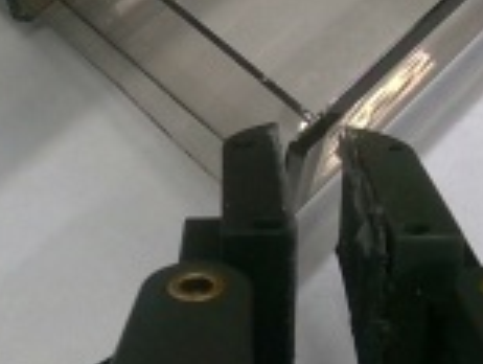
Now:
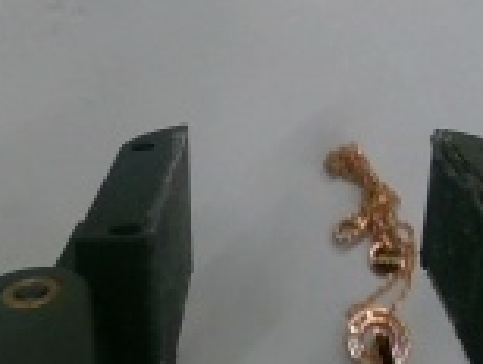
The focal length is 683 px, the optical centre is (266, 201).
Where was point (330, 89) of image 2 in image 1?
out of view
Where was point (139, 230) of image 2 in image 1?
on the gripper
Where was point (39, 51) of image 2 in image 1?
out of view
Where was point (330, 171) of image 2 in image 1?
out of view
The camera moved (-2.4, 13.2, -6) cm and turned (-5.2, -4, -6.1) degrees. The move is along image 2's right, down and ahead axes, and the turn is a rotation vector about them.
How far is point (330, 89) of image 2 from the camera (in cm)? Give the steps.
In image 1: out of view, so can't triangulate
Depth ≈ 14.9 cm
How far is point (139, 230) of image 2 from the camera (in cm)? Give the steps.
In image 1: it moves with the camera, so can't triangulate
Depth ≈ 8.1 cm
